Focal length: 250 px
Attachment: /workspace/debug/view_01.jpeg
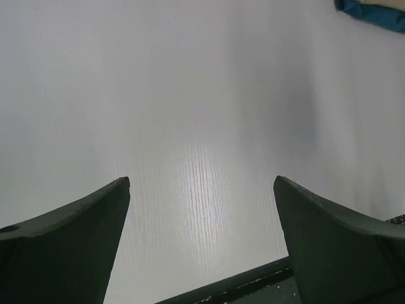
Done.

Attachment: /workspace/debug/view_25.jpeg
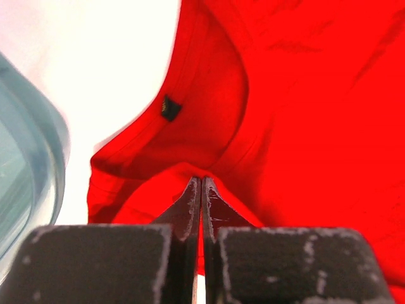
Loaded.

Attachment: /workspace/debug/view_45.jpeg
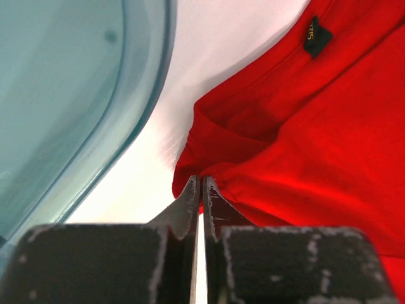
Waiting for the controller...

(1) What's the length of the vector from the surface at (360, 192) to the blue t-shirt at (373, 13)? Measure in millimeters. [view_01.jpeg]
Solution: 349mm
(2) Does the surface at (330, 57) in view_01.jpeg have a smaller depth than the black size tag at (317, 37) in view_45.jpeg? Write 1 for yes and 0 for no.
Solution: 0
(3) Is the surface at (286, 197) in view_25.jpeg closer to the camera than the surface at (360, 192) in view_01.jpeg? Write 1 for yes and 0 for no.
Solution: 1
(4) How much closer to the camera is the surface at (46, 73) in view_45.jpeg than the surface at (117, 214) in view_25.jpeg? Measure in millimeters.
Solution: 66mm
